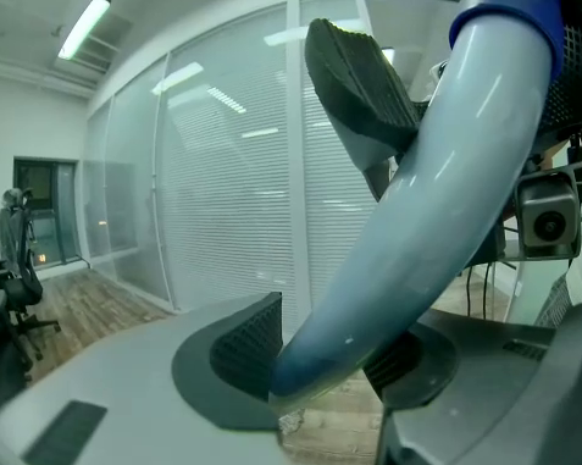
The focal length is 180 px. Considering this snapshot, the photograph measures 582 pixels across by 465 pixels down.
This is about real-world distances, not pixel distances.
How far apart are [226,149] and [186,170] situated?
39.2cm

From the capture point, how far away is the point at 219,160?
43.46 inches

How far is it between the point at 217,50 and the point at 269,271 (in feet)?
5.430

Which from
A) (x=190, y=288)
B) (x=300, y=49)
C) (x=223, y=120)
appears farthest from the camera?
(x=190, y=288)

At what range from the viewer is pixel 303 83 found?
83.3 centimetres

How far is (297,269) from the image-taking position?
1.076 meters

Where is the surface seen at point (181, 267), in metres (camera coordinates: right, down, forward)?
(-0.897, 0.307, 1.430)

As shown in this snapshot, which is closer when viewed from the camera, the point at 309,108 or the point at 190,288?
the point at 309,108

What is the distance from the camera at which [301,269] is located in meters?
1.067

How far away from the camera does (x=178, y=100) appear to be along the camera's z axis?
1.142 metres

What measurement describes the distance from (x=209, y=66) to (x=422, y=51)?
352.9 centimetres

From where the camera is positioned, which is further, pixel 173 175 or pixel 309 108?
pixel 173 175

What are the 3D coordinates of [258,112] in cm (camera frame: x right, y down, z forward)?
(-21.4, -70.6, 95.5)

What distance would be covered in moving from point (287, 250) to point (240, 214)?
1.191 ft

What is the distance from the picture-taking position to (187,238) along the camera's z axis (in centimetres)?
133.3

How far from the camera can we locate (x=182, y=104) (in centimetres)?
113.5

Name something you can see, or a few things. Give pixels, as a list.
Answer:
- grey handle (430, 209)

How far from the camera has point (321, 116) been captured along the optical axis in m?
0.854
